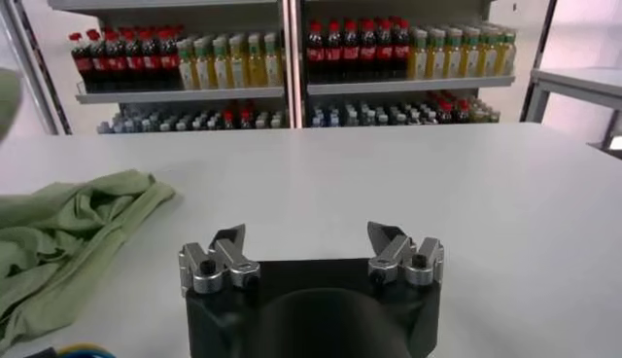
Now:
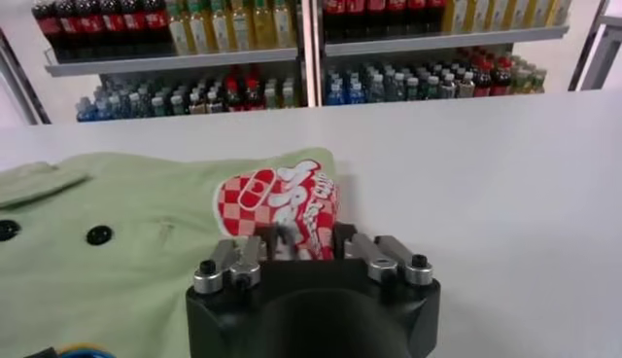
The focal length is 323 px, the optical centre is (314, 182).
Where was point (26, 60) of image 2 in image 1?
[61, 90]
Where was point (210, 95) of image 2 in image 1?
[209, 124]
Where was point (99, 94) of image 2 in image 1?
[117, 120]
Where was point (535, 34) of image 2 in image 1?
[488, 82]
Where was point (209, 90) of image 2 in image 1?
[209, 120]
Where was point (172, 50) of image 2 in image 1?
[180, 85]
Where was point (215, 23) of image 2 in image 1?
[216, 65]
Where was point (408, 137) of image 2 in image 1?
[311, 148]
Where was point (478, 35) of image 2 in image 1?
[438, 81]
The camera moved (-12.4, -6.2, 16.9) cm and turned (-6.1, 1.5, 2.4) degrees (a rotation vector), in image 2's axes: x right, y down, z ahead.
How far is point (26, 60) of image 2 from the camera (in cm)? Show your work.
In image 1: (61, 90)
Lens distortion: small
With the camera's turn undone = (61, 90) rotated by (6.1, -1.5, -2.4) degrees = (33, 61)
Disparity in x = 33 - 26 = 7 px, too small to triangulate
Depth by eye ≈ 178.7 cm
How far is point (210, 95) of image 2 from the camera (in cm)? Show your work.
In image 1: (209, 124)
Lens distortion: small
With the camera's turn undone = (209, 124) rotated by (6.1, -1.5, -2.4) degrees = (194, 92)
Disparity in x = 194 - 210 = -16 px
Pixels from centre = 194 - 314 = -120 px
Depth = (focal length * move right - pixels from centre * move ahead) / disparity = (323 * (-12.4) - (-120) * 16.9) / (-16) = (-4005.2 - (-2028)) / (-16) = -1977.2 / (-16) = 123.6 cm
